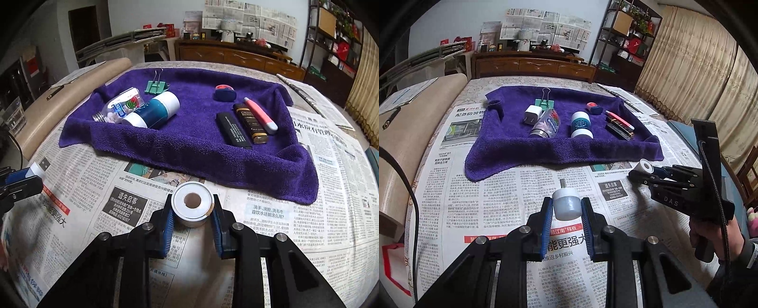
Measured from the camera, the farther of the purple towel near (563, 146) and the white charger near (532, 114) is the white charger.
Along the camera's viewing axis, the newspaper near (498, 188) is 16.3 centimeters out.
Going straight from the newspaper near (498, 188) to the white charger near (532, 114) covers 14.4 centimeters.
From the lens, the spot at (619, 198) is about 19.6 centimeters away.
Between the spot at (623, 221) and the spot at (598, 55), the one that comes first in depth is the spot at (623, 221).
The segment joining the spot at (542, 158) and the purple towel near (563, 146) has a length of 3.2 centimeters.
